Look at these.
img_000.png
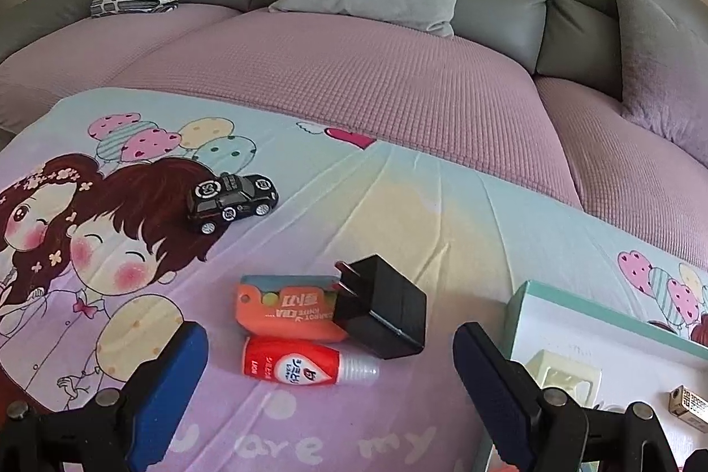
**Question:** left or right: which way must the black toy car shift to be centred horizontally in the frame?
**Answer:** right

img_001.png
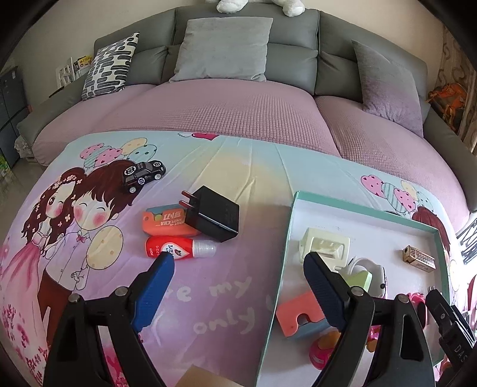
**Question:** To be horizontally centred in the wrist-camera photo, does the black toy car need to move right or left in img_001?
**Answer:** right

